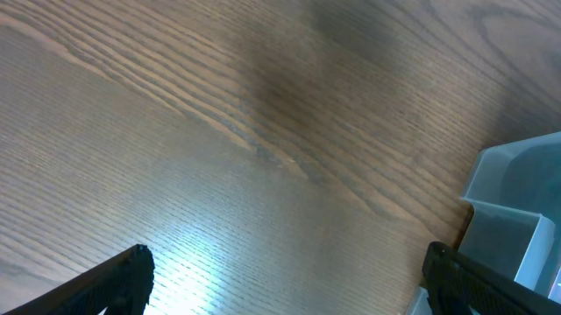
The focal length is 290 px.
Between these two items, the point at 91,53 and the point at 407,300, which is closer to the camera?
the point at 91,53

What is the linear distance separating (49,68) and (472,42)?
17.35 inches

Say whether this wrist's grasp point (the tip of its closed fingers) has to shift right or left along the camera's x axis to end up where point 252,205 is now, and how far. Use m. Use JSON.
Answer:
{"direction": "left", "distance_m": 0.029}

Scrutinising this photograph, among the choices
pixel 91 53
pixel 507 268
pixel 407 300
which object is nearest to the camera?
pixel 507 268

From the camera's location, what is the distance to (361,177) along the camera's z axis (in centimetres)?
29.6

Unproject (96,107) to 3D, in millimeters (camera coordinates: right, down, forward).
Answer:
(-179, -49, 271)

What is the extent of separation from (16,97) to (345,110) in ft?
1.041

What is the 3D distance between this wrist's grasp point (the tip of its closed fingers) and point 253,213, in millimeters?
191

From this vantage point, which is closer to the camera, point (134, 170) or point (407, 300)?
point (134, 170)

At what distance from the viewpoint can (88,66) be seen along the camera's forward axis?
27.2 centimetres

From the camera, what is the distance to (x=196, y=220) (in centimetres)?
27.7

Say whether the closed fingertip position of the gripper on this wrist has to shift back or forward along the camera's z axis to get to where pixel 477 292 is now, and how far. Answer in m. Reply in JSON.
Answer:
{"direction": "back", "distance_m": 0.024}

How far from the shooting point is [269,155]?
28.7 cm

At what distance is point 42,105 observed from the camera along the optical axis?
266 millimetres

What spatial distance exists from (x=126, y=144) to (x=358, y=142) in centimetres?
23.0

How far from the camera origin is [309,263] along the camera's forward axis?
11.30 inches

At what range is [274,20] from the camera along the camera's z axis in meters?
0.293

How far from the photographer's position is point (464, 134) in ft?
1.020

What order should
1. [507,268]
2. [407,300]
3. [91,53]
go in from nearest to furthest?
1. [507,268]
2. [91,53]
3. [407,300]

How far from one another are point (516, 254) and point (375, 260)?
0.118m

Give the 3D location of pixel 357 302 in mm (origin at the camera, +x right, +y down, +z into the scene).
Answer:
(76, 148, 291)

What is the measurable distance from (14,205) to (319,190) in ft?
0.941

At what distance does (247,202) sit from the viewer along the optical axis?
0.283 m

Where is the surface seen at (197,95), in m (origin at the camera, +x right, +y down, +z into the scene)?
(-0.084, -0.062, 0.282)

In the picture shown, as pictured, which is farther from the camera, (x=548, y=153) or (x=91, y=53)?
(x=91, y=53)

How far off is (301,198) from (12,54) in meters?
0.307

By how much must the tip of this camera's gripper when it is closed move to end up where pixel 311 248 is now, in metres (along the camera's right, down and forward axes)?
(0.030, 0.057, 0.193)
